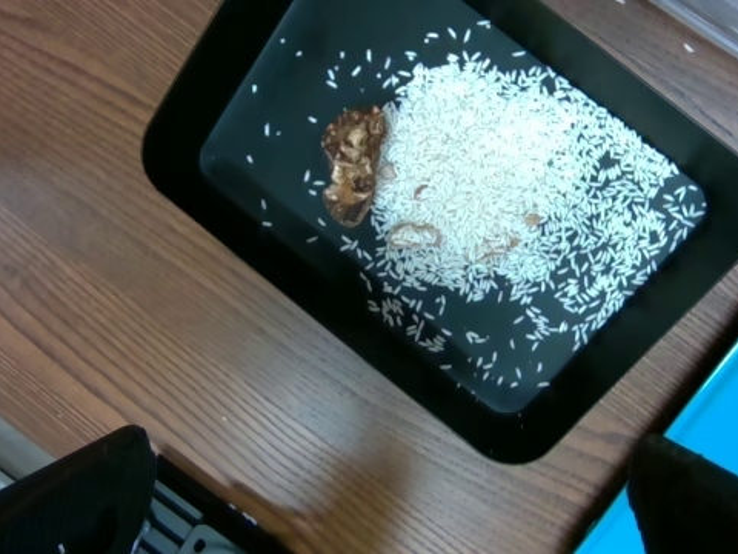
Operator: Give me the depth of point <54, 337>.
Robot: about 13.9 inches
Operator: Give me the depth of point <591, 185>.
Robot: about 10.1 inches
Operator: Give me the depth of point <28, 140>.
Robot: about 13.0 inches
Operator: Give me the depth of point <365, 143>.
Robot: about 10.1 inches
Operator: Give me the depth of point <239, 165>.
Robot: about 11.8 inches
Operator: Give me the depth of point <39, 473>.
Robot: about 2.9 inches
